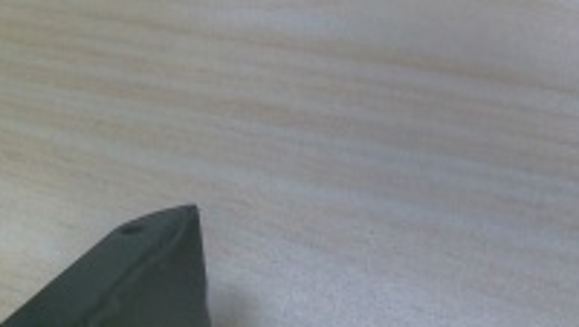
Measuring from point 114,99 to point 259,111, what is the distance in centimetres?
2.9

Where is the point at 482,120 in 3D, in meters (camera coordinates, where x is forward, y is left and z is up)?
(0.119, -0.037, 0.009)

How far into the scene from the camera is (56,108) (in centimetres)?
13.4

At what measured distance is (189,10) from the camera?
5.71 inches

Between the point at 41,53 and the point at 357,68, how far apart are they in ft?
0.215

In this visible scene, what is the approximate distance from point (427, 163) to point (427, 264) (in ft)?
0.068

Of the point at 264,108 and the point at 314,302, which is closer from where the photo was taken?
the point at 314,302

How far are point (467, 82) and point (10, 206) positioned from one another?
0.088 metres

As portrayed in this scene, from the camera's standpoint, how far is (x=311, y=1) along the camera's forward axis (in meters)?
0.142

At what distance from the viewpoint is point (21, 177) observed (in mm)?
126

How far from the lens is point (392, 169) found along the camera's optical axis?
0.116 meters

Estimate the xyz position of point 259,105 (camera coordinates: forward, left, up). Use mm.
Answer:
(128, 5, 11)

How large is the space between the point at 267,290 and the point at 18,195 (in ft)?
0.165

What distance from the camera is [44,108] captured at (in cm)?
13.5

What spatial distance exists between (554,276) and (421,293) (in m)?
0.023

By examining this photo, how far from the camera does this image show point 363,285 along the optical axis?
0.104 metres

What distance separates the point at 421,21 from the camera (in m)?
0.135

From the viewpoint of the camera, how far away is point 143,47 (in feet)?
0.460

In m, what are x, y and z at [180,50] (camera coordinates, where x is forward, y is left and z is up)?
(0.138, 0.021, 0.023)
